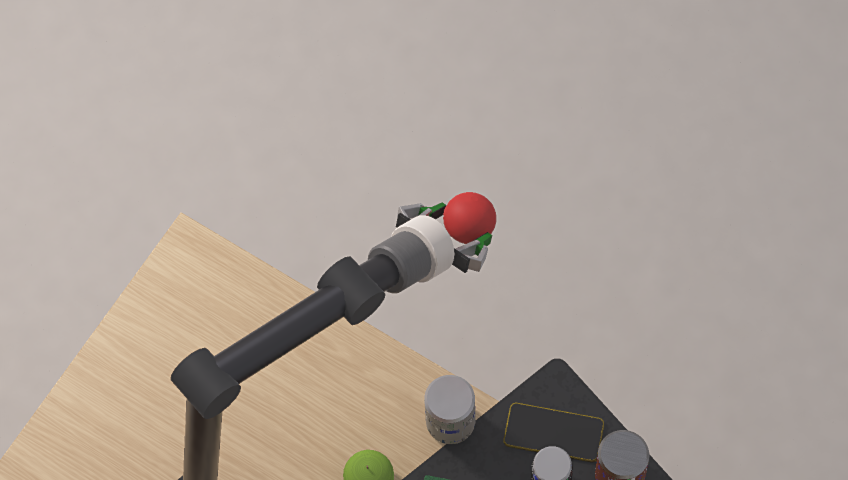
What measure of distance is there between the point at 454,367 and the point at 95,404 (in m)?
0.966

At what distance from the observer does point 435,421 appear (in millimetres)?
3498

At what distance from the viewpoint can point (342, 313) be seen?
313.5 cm

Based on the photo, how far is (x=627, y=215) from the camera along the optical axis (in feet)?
14.835

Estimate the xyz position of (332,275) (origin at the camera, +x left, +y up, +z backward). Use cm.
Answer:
(11.9, -4.6, -313.9)

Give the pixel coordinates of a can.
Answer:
(450, 409)

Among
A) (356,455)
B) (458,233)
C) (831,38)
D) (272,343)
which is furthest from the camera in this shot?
(831,38)

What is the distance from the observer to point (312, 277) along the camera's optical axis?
14.729 ft

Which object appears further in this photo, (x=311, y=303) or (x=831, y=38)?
(x=831, y=38)

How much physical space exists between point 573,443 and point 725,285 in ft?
3.212

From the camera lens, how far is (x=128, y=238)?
178.28 inches

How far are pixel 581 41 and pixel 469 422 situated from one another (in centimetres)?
133.4

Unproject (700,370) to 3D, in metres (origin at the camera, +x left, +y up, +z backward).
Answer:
(-0.506, -0.239, -4.401)

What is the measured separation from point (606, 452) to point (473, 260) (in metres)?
0.401

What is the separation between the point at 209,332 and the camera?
3.660 metres

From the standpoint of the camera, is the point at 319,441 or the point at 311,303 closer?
the point at 311,303

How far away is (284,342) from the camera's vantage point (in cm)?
309.1

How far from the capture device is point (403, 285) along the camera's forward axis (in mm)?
3197
